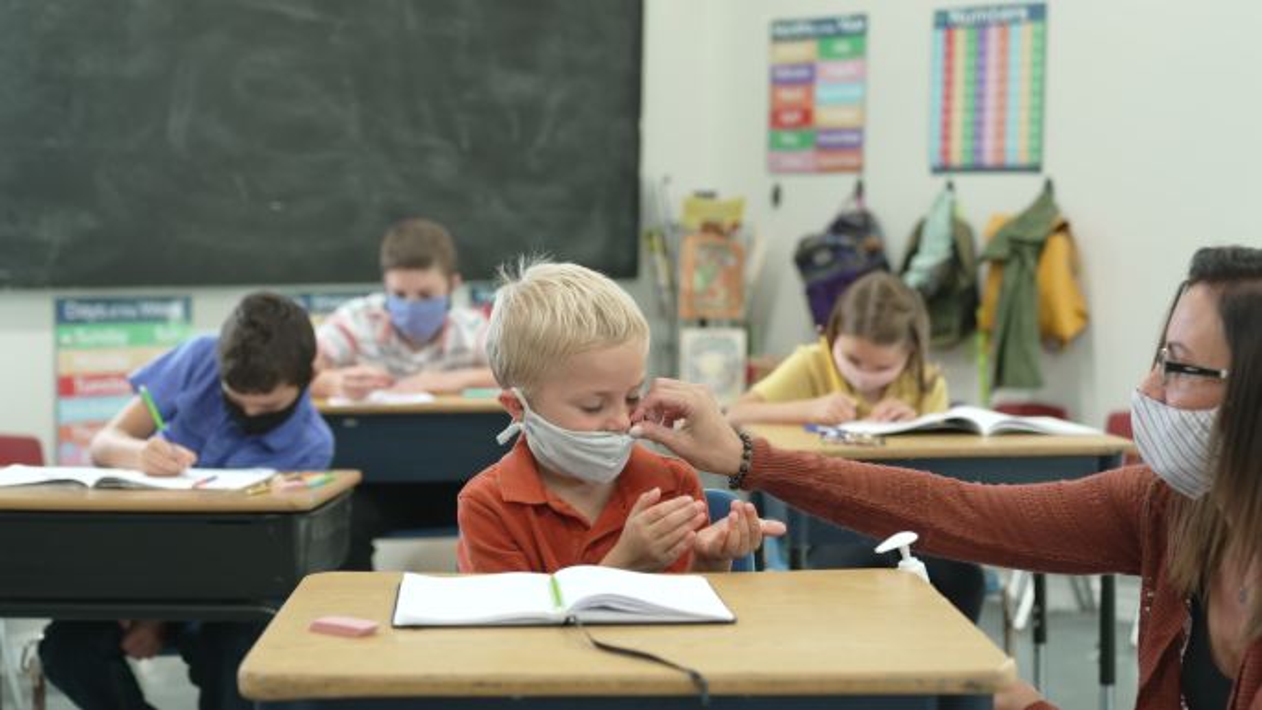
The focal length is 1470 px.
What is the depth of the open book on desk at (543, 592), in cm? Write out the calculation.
Endpoints: (394, 601), (718, 594)
Actual size ≈ 35.3 cm
Apparent size = √((718 − 394)² + (601 − 594)²) = 324 px
Distance = focal length × actual size ÷ apparent size = 1470 × 35.3 ÷ 324 = 160.2 cm
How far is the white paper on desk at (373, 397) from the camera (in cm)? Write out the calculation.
Endpoints: (324, 400), (434, 397)
Actual size ≈ 30.2 cm
Apparent size = √((434 − 324)² + (400 − 397)²) = 110 px
Distance = focal length × actual size ÷ apparent size = 1470 × 30.2 ÷ 110 = 403.6 cm
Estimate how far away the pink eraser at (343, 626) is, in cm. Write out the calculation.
Endpoints: (311, 623), (377, 630)
Actual size ≈ 6.9 cm
Apparent size = √((377 − 311)² + (630 − 623)²) = 66 px
Distance = focal length × actual size ÷ apparent size = 1470 × 6.9 ÷ 66 = 153.7 cm
